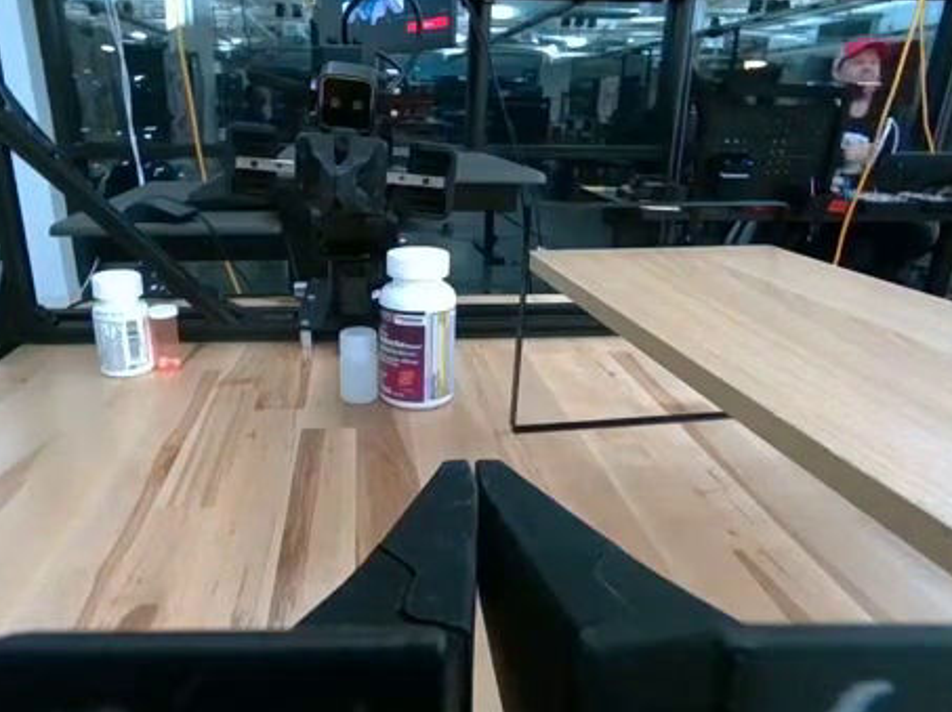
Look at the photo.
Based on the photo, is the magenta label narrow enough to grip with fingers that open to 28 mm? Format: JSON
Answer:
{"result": false}
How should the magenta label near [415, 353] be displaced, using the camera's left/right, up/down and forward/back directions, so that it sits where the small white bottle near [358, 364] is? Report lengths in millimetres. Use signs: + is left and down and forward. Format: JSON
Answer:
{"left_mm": 49, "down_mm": 9, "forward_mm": 21}
